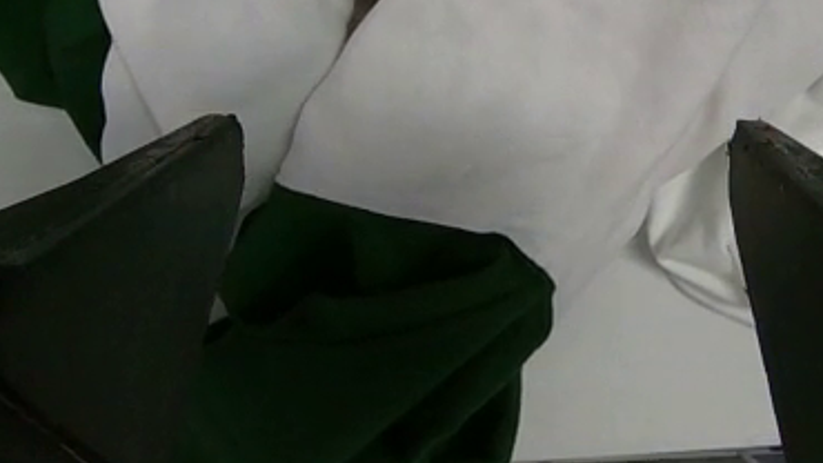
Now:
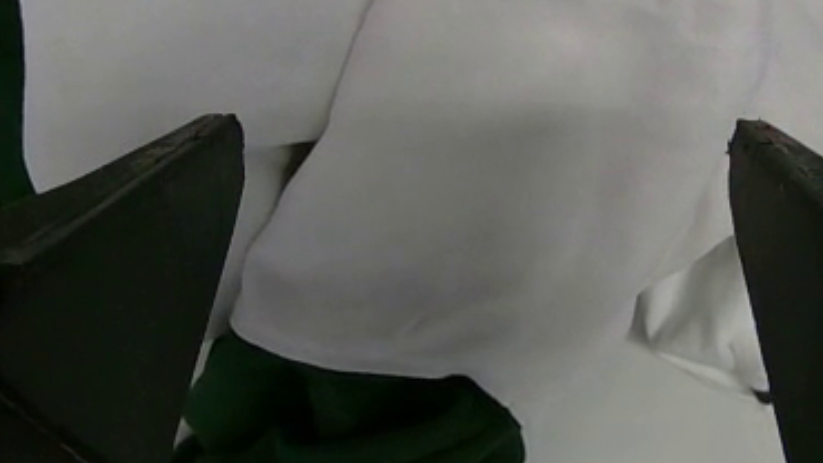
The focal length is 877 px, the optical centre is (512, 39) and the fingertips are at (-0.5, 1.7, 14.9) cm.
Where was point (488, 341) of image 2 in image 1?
[530, 198]
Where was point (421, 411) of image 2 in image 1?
[462, 265]
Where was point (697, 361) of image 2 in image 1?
[697, 265]
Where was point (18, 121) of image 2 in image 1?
out of view
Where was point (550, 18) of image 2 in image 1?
out of view
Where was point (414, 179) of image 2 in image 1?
[476, 28]
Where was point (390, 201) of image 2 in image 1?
[451, 49]
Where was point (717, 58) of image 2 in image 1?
out of view
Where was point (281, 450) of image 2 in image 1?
[322, 304]
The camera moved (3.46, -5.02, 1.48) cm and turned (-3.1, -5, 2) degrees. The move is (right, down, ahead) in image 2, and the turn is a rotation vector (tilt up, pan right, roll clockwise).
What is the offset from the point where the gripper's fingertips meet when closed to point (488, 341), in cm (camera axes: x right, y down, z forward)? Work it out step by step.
Match in image 1: (530, 198)
Lens distortion: small
With the camera's turn undone = (530, 198) rotated by (3.1, 5, -2) degrees = (611, 148)
Shift in y = 148 - 341 = -193 px
Pixels from centre = 148 - 39 = 109 px
Depth = (focal length * move down - pixels from centre * move ahead) / shift = (877 * (-5.02) - 109 * 1.48) / (-193) = (-4402.54 - 161.32) / (-193) = -4563.86 / (-193) = 23.6 cm
Right of the camera = (x - centre x) * depth / focal length = (488 - 512) * 23.6 / 877 = -0.6 cm
Down from the camera = (y - centre y) * depth / focal length = (341 - 39) * 23.6 / 877 = 8.1 cm
Offset = (right, down, depth) - fingertips = (-0.6, 8.1, 23.6) - (-0.5, 1.7, 14.9) = (-0.1, 6.4, 8.7) cm
Between the fingers? no
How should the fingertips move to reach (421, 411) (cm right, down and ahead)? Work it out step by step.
Match in image 1: (462, 265)
Lens distortion: small
With the camera's turn undone = (462, 265) rotated by (3.1, 5, -2) degrees = (546, 215)
Shift in y = 215 - 411 = -196 px
Pixels from centre = 215 - 39 = 176 px
Depth = (focal length * move down - pixels from centre * move ahead) / shift = (877 * (-5.02) - 176 * 1.48) / (-196) = (-4402.54 - 260.48) / (-196) = -4663.02 / (-196) = 23.8 cm
Right of the camera = (x - centre x) * depth / focal length = (421 - 512) * 23.8 / 877 = -2.5 cm
Down from the camera = (y - centre y) * depth / focal length = (411 - 39) * 23.8 / 877 = 10.1 cm
Offset = (right, down, depth) - fingertips = (-2.5, 10.1, 23.8) - (-0.5, 1.7, 14.9) = (-2.0, 8.4, 8.9) cm
Between the fingers? no
